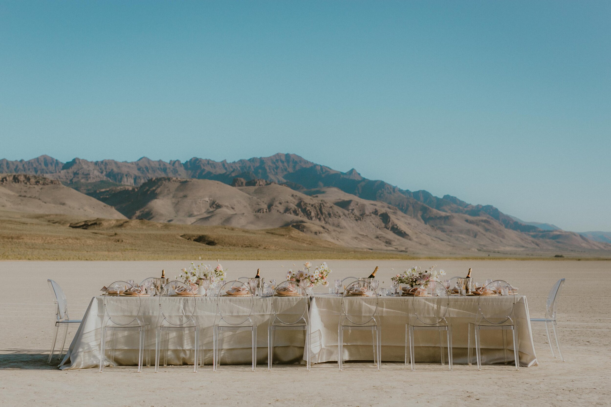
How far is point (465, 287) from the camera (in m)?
7.73
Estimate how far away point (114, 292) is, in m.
7.42
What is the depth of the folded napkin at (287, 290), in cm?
752.7
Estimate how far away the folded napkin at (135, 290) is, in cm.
749.2
